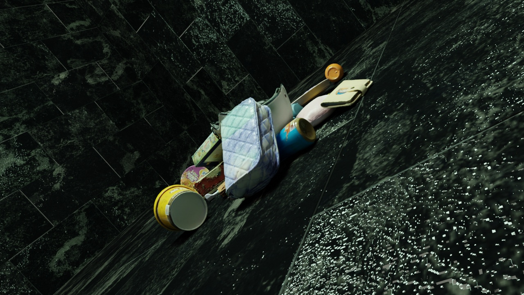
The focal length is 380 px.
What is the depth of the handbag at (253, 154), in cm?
79.3
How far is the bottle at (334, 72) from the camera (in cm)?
141.8
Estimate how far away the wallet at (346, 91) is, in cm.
87.0
